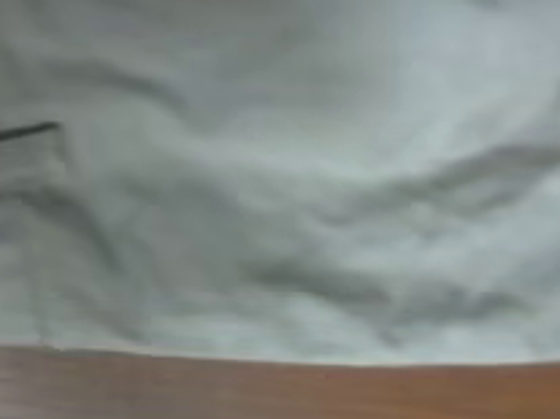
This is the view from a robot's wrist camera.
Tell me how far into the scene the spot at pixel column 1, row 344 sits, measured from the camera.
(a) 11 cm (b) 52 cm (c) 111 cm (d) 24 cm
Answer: d
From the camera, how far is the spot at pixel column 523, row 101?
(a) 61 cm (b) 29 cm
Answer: b
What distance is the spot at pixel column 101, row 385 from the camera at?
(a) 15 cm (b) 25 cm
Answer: b
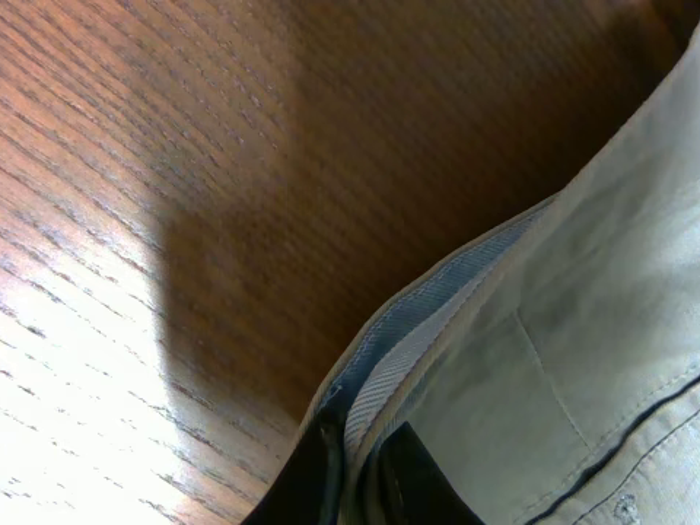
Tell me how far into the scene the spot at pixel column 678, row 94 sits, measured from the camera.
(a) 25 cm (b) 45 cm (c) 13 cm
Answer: c
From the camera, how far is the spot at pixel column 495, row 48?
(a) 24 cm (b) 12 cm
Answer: b
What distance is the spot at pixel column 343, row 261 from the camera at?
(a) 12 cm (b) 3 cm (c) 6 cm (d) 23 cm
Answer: a
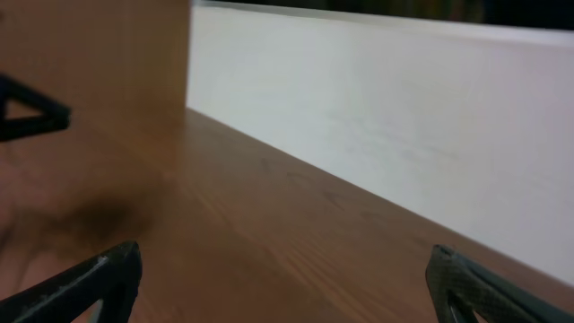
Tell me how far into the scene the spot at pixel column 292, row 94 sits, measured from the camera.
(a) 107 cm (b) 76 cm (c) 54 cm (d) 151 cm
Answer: b
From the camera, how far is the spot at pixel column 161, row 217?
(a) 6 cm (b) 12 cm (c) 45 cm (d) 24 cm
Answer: c
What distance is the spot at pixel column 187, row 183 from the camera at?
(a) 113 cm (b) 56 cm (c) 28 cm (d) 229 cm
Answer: b
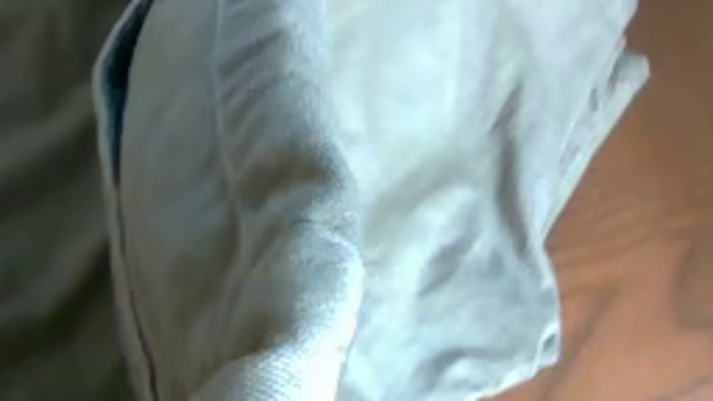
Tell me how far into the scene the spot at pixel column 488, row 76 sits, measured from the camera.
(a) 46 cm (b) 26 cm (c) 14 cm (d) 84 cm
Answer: a
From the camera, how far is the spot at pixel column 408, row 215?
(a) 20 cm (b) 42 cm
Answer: b
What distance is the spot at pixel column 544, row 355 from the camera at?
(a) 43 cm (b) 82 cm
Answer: a
